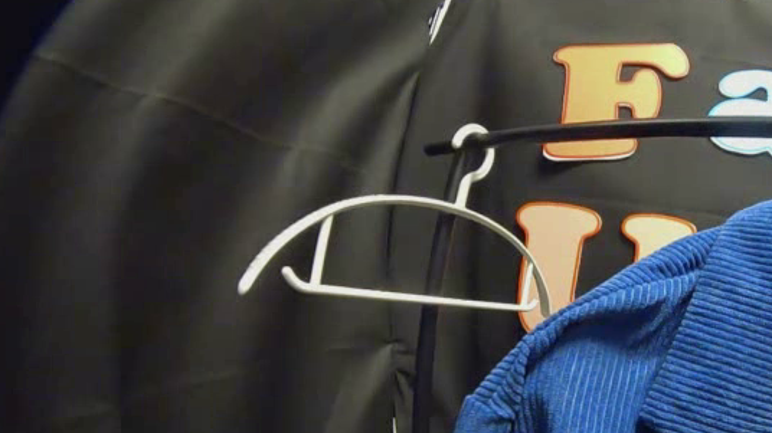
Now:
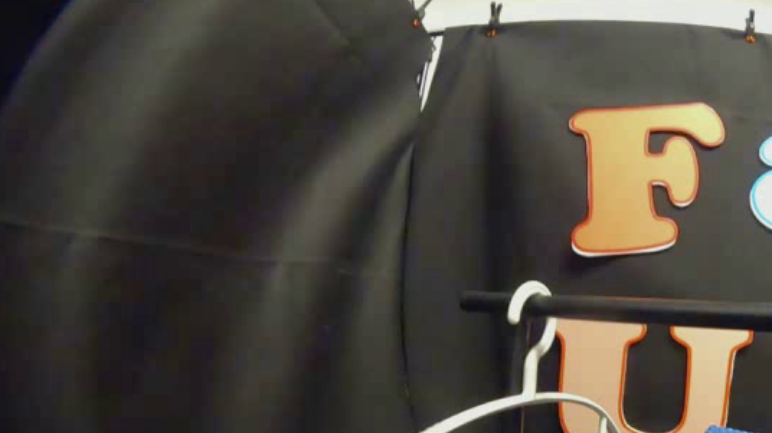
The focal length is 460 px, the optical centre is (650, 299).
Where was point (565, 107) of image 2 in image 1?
[552, 43]
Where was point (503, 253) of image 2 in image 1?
hidden
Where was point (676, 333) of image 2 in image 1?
[626, 227]
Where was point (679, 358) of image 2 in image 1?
[627, 253]
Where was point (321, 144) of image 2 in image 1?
[341, 62]
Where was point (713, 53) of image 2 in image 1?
[689, 5]
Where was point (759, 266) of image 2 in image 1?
[711, 179]
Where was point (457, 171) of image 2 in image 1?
[454, 94]
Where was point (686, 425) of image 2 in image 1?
hidden
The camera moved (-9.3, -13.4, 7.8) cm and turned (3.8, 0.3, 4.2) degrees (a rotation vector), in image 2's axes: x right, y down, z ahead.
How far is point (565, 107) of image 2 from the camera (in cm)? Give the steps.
In image 1: (552, 43)
Lens distortion: too large to triangulate
Estimated depth ≈ 76.8 cm
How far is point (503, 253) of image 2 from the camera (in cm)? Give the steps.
In image 1: hidden, so can't triangulate
Estimated depth ≈ 74.8 cm
